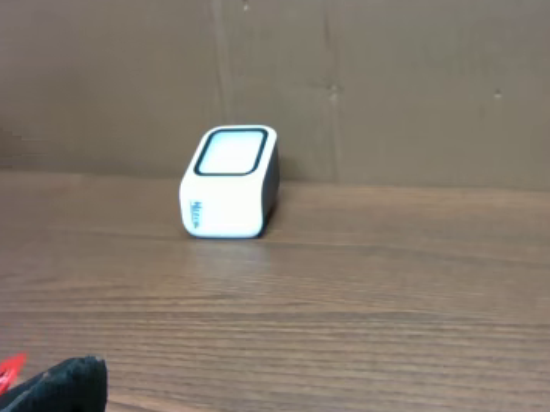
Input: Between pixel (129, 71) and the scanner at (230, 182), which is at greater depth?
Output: Pixel (129, 71).
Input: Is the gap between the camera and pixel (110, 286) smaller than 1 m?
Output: Yes.
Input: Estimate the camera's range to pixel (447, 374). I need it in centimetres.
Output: About 33.3 cm.
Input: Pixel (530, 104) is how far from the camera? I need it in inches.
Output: About 20.8 in.
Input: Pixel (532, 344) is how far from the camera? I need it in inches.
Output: About 13.6 in.
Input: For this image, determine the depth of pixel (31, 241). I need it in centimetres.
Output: About 59.9 cm.
